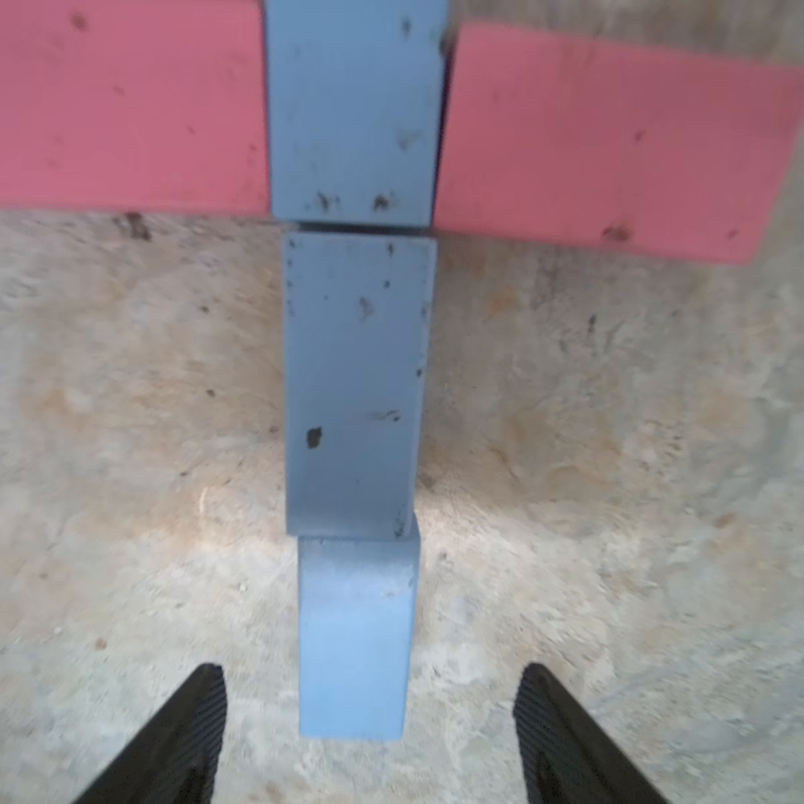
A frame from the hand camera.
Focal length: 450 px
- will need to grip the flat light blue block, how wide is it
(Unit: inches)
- 1.1 inches
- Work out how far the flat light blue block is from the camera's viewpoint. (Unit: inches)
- 4.5 inches
